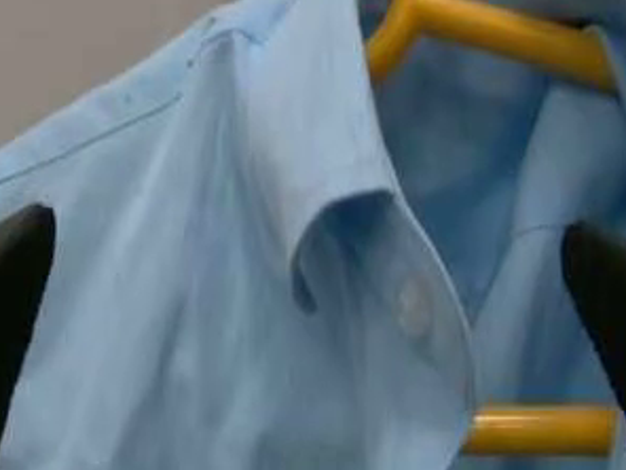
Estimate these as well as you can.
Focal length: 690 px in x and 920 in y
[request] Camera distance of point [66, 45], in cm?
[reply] 69.9 cm
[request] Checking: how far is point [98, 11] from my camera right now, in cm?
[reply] 73.3 cm
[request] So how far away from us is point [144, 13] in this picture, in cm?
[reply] 77.7 cm
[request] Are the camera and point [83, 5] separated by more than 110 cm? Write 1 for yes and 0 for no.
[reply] 0
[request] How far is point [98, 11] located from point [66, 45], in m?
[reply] 0.054 m
